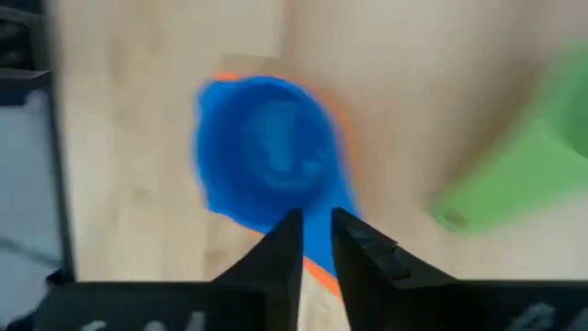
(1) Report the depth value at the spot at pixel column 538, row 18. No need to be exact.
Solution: 15cm from the camera.
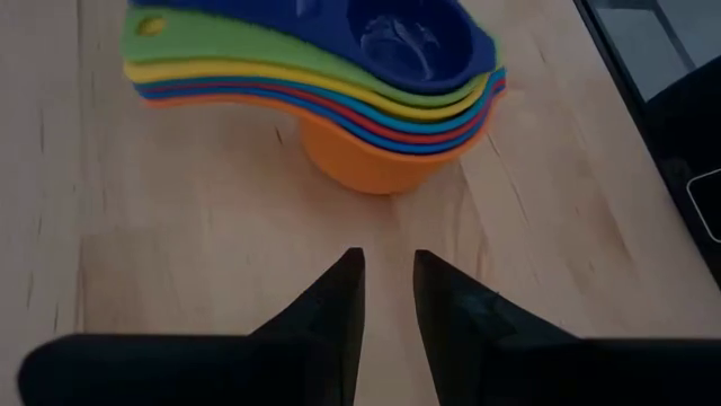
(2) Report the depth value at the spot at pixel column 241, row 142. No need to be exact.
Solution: 18cm from the camera.
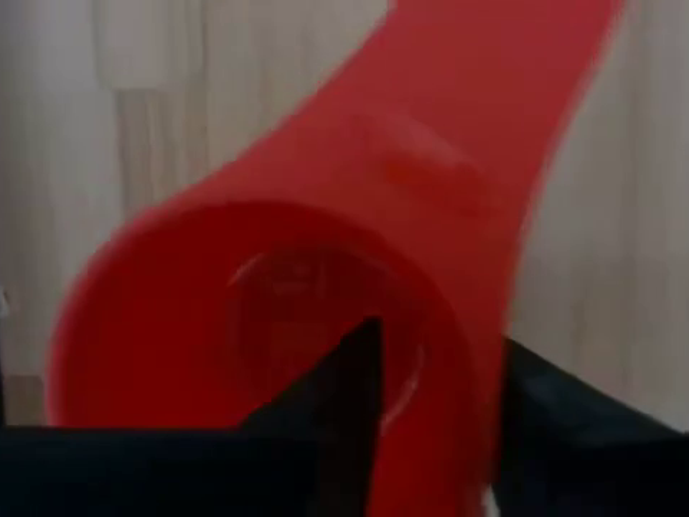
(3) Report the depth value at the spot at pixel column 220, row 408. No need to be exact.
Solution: 11cm from the camera.
